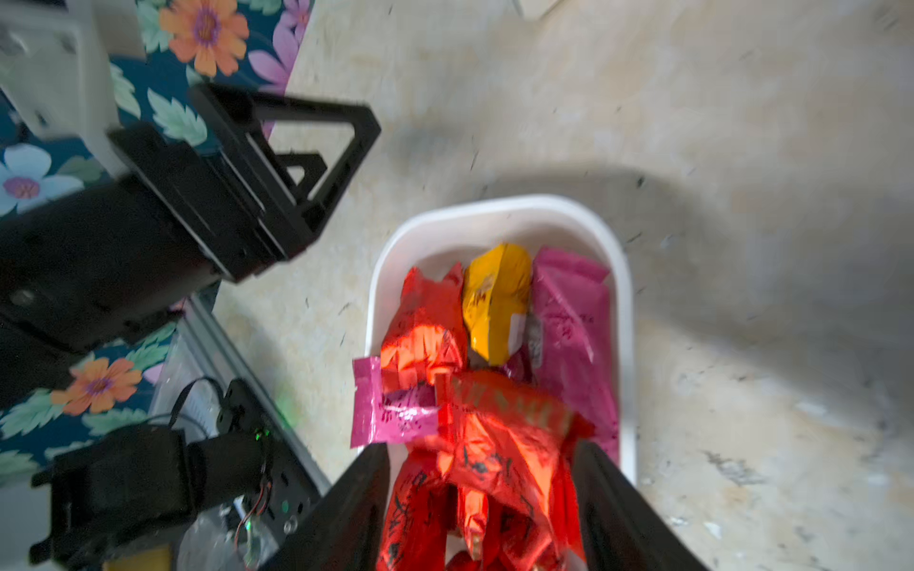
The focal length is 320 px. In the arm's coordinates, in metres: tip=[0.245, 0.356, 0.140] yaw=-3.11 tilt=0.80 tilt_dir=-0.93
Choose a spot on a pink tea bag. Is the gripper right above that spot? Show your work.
Pink tea bag: pixel (398, 417)
Spot straight below the gripper: (524, 424)
Error right in the image: about -0.071 m
Error up in the image: about -0.006 m (measured parallel to the ground, though from here the point appears above the landing spot)
Image right, in the arm's axes = (cos(yaw), sin(yaw)) = (cos(-3.11), sin(-3.11)) = (-1.000, -0.032)
Image up, in the arm's axes = (-sin(yaw), cos(yaw)) = (0.032, -1.000)
Move = error right * image right + error up * image up = -0.071 * (-1.000, -0.032) + (-0.006) * (0.032, -1.000) = (0.071, 0.008) m
Goal = tip + move = (0.245, 0.356) + (0.071, 0.008) = (0.316, 0.364) m
Distance to move = sqrt(0.071^2 + 0.008^2) = 0.071 m
Lined up (within 0.02 m)? 0.071 >= 0.02, so no
